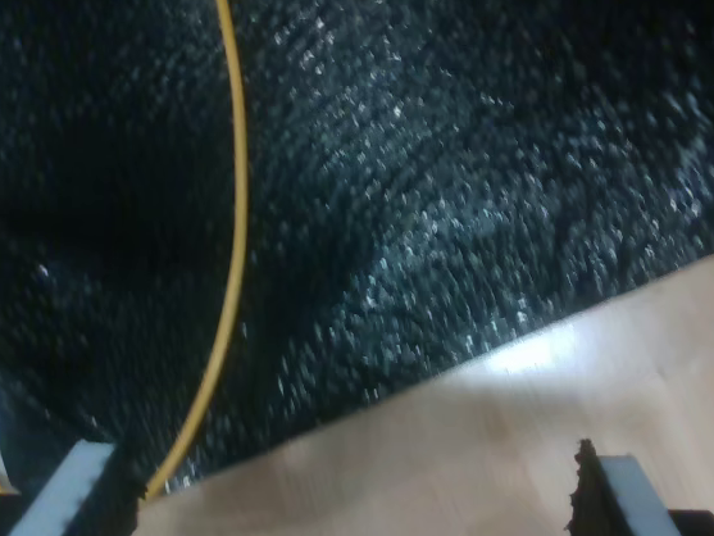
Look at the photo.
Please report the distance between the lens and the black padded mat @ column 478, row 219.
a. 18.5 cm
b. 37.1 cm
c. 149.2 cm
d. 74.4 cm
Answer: b.
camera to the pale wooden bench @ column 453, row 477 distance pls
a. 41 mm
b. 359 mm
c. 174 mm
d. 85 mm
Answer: b.
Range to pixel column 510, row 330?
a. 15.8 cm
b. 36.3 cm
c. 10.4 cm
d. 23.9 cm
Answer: b.
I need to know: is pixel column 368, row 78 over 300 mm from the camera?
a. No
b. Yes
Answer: b.
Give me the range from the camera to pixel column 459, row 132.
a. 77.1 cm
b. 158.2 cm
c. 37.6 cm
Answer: c.
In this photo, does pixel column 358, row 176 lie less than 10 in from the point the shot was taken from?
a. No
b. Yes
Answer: a.
